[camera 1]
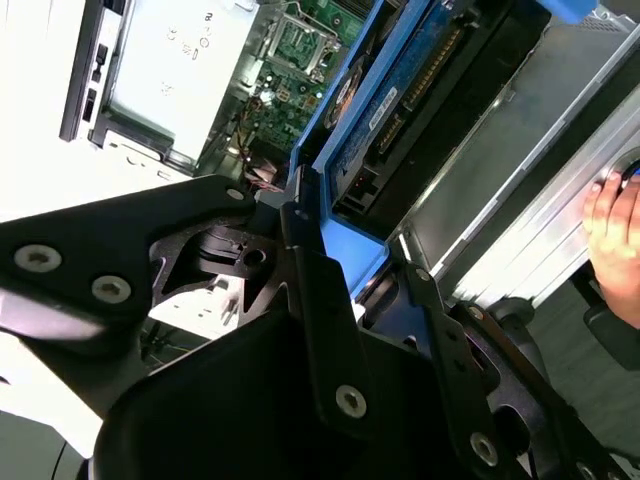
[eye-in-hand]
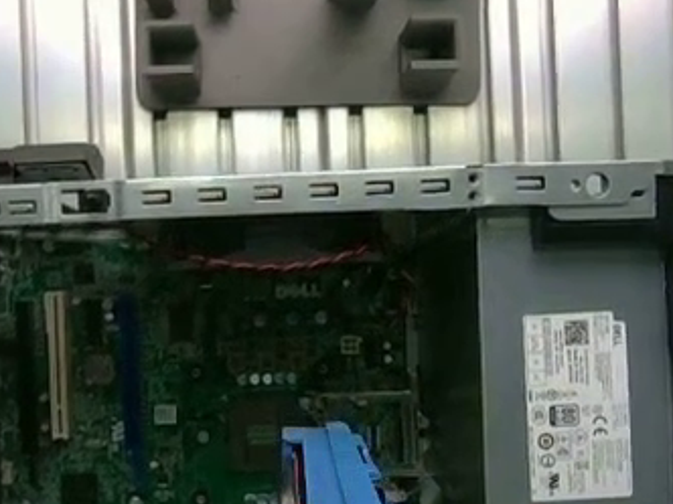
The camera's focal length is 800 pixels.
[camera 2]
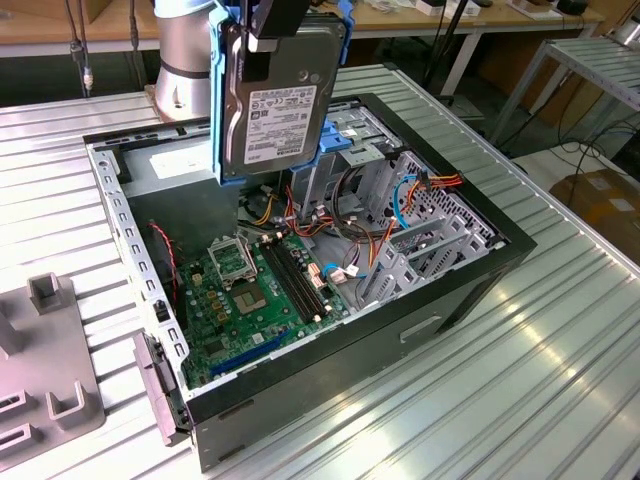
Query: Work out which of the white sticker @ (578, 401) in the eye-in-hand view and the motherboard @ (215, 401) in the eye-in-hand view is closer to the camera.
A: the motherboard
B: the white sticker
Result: B
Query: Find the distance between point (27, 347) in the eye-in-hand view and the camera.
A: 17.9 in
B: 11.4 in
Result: A
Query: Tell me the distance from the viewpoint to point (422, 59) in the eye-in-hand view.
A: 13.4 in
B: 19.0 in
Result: B
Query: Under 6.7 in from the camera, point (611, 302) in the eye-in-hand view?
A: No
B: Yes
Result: A
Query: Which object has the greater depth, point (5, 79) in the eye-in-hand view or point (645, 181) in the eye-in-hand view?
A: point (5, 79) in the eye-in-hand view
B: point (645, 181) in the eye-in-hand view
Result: A
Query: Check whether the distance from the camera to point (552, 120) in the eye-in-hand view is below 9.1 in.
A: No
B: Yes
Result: A
